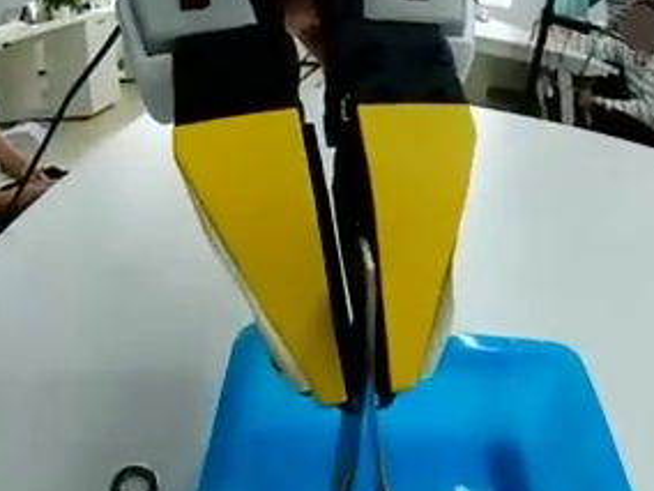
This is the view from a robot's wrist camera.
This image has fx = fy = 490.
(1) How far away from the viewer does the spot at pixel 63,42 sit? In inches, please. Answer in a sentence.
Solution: I'd estimate 109.9 inches.
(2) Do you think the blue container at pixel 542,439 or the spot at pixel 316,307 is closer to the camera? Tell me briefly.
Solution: The spot at pixel 316,307, I think.
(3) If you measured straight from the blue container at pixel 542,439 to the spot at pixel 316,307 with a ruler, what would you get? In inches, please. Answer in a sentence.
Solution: They're about 5.4 inches apart.
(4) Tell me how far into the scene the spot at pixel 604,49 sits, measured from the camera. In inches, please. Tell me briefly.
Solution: Maybe 68.5 inches.
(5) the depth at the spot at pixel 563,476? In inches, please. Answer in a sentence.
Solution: The spot at pixel 563,476 sits about 5.5 inches away.
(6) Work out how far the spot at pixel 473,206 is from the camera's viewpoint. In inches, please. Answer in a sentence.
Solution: The spot at pixel 473,206 sits about 14.8 inches away.
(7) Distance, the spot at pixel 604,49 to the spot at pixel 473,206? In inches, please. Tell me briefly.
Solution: Looks like 75.6 inches.
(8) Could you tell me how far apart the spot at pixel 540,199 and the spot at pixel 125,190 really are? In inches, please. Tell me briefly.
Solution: About 13.8 inches apart.
